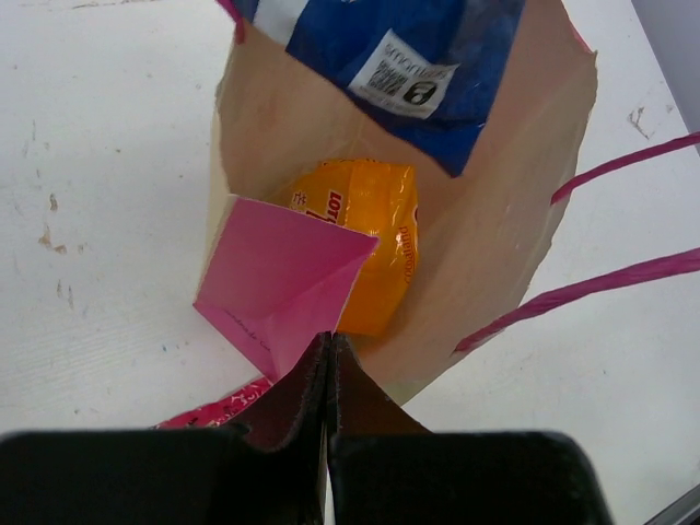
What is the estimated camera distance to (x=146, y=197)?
37.8 cm

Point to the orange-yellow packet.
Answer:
(389,254)

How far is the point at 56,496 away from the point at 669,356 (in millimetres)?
643

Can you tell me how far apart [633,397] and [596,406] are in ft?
0.186

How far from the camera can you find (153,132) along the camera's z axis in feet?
1.281

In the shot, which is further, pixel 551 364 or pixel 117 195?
pixel 551 364

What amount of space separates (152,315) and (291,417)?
0.325 metres

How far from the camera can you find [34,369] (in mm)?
330

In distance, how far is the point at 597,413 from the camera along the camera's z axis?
47.2 centimetres

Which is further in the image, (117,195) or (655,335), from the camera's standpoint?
(655,335)

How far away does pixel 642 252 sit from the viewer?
1.768 ft

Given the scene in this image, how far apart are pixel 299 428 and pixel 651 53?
78.3 centimetres

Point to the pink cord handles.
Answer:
(623,164)

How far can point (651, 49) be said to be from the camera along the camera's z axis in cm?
62.2

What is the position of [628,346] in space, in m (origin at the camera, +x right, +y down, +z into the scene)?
(0.324, 0.096, 0.503)

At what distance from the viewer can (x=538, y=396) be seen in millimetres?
454

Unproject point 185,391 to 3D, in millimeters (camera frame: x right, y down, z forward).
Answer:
(-145, 105, 357)

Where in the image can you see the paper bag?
[503,219]

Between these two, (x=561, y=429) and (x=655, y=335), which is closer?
(x=561, y=429)

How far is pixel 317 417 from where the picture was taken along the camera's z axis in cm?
8.0
